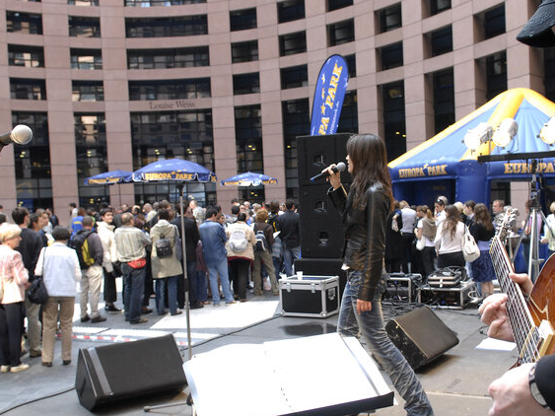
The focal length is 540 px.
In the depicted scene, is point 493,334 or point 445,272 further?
point 445,272

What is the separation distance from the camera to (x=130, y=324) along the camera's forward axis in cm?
1040

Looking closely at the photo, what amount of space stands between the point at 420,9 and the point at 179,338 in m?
25.4

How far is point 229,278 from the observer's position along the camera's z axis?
1314 centimetres

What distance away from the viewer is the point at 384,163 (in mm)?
4711

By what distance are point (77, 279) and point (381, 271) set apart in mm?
5301

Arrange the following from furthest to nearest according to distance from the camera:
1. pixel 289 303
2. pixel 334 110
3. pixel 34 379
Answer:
pixel 334 110
pixel 289 303
pixel 34 379

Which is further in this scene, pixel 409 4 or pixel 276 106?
pixel 276 106

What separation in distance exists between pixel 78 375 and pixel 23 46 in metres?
37.2

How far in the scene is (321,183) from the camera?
385 inches

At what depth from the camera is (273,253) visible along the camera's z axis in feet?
47.1

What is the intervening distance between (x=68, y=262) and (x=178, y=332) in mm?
2382

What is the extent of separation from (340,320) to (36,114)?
37695mm

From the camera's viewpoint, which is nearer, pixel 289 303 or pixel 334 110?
pixel 289 303

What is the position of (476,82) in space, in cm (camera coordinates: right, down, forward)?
(978, -618, 2608)

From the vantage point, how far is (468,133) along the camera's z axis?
13.0 m

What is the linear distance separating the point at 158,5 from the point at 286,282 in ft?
117

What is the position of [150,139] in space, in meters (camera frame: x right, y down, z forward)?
(-9.24, -5.00, 40.70)

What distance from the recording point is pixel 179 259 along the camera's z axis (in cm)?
1114

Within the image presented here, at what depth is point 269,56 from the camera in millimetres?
37252

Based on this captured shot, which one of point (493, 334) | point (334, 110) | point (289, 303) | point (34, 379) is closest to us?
point (493, 334)

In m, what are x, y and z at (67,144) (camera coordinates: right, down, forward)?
(-13.86, -4.21, 37.36)

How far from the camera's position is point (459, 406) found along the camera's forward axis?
501 cm
